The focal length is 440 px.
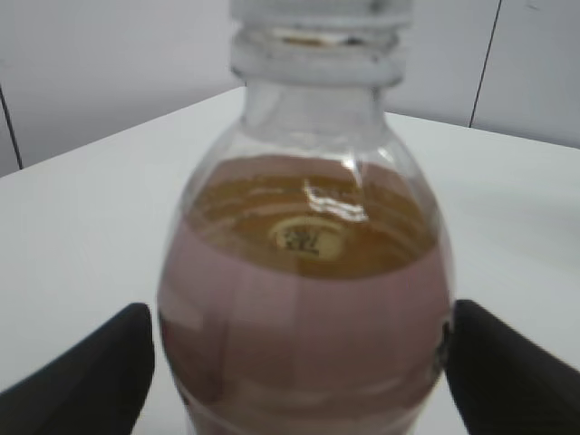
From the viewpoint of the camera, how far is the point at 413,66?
1.943 ft

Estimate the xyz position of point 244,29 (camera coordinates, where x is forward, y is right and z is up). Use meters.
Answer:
(0.671, -0.069, 0.260)

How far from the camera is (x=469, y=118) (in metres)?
0.588

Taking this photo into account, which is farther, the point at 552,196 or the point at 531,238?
the point at 552,196

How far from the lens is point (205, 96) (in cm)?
66.9

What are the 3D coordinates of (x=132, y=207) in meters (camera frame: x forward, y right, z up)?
(0.375, -0.132, -0.004)

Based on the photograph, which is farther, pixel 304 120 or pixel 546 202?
pixel 304 120

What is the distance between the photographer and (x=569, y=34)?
0.501 m

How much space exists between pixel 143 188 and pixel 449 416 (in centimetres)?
30.2

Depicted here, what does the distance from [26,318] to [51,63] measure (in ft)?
1.073

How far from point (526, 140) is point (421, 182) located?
216 mm

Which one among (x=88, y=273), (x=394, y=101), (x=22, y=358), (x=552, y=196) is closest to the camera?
(x=22, y=358)

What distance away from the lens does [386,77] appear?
2.020ft

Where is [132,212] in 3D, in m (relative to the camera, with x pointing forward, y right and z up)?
(0.369, -0.130, -0.008)

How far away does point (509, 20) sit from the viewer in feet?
1.713

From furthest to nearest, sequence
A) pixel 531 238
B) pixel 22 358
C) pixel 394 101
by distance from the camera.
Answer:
pixel 394 101
pixel 531 238
pixel 22 358

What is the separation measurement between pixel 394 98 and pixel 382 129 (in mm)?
90

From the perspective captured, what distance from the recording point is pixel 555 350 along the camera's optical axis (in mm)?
265

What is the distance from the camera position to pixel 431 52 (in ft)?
1.884

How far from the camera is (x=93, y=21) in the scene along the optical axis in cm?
50.7

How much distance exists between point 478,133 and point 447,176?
0.150 m

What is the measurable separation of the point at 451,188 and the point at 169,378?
1.040 ft

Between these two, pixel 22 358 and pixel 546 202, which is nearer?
pixel 22 358
